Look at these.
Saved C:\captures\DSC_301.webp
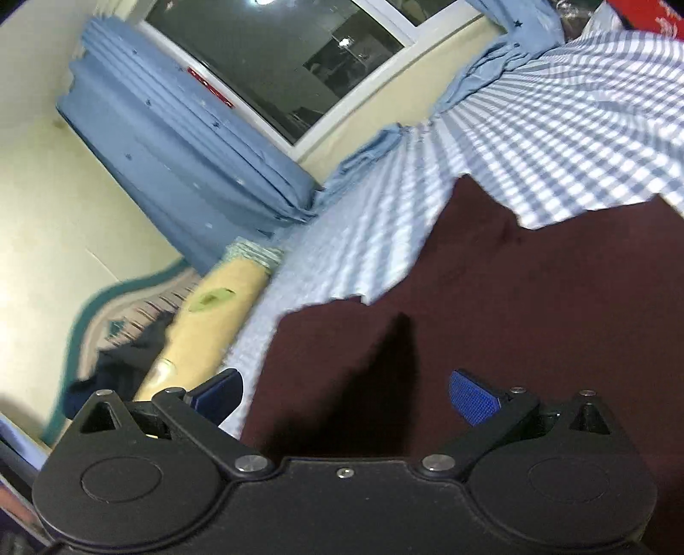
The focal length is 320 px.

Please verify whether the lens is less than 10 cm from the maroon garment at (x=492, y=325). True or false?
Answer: false
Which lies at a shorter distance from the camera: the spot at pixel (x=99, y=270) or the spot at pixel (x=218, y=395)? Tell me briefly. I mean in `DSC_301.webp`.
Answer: The nearer one is the spot at pixel (x=218, y=395).
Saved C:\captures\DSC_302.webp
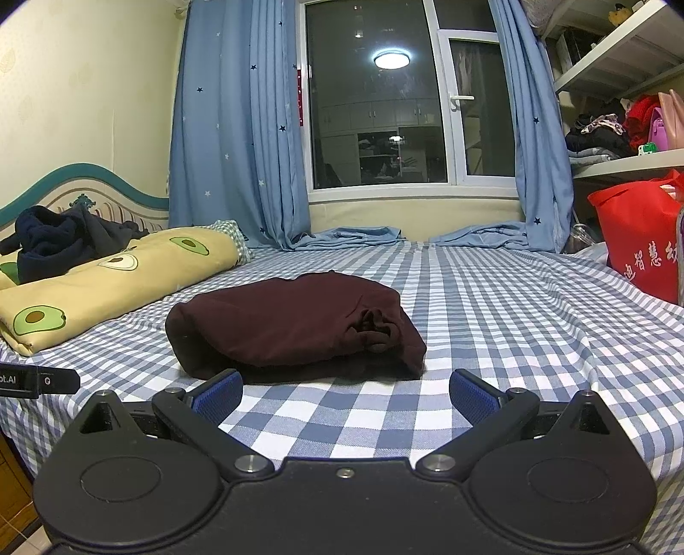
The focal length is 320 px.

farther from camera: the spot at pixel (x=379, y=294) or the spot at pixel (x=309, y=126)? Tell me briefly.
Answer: The farther one is the spot at pixel (x=309, y=126).
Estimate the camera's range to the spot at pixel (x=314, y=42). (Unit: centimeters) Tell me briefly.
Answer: Somewhere near 157.4 cm.
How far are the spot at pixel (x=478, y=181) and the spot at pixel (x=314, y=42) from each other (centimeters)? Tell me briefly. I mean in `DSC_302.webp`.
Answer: Looks like 136.4 cm.
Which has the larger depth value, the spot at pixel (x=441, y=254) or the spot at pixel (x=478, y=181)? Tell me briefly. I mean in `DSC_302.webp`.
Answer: It's the spot at pixel (x=478, y=181).
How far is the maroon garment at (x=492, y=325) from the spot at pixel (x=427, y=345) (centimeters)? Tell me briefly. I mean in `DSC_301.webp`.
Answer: 5.5 cm
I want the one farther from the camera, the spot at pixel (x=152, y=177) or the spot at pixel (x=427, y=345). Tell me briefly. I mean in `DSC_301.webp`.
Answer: The spot at pixel (x=152, y=177) sits farther back.
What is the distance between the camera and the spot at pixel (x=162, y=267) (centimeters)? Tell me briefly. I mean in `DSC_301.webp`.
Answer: It's 168.3 cm away.
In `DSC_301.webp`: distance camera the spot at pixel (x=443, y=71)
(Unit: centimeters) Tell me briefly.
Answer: About 107.3 cm.
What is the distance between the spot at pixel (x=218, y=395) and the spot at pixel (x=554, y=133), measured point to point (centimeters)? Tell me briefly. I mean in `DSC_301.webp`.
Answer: Best guess: 47.6 cm.
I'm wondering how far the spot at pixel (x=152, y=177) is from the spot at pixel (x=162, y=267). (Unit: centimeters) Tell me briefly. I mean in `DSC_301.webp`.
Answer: About 55.0 cm apart.
